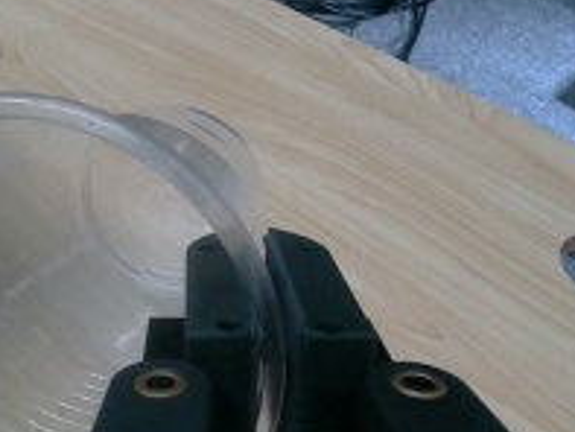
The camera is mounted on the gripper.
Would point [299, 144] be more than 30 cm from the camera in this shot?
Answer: Yep
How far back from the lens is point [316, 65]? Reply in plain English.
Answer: The camera sees point [316, 65] at a depth of 47.9 cm.
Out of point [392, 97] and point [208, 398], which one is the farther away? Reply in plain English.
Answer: Measured from the camera, the farther of point [392, 97] and point [208, 398] is point [392, 97].
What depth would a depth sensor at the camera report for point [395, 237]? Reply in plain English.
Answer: In camera coordinates, point [395, 237] has a depth of 37.0 cm.
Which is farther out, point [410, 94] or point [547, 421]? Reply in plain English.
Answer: Depth comparison of point [410, 94] and point [547, 421]: the farther is point [410, 94].
